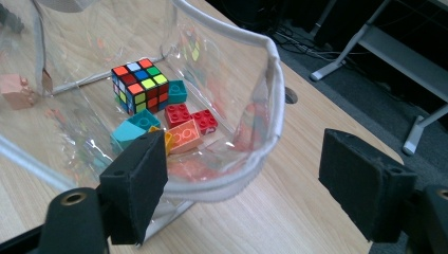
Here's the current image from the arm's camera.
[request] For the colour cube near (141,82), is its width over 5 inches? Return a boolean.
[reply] False
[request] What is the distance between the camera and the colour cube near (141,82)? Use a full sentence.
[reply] By my estimate, the colour cube near (141,82) is 11.9 inches from the camera.
